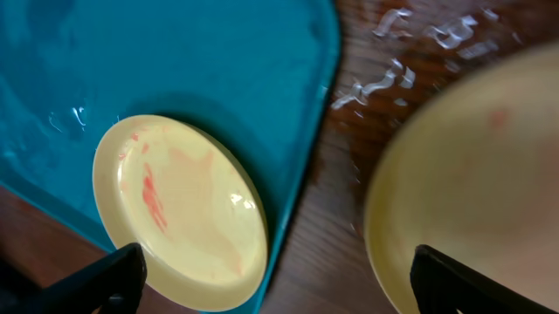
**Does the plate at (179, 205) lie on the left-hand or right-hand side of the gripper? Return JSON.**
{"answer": "left"}

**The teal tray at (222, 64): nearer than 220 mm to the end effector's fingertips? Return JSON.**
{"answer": true}

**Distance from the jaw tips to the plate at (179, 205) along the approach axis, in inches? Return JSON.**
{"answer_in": 6.0}

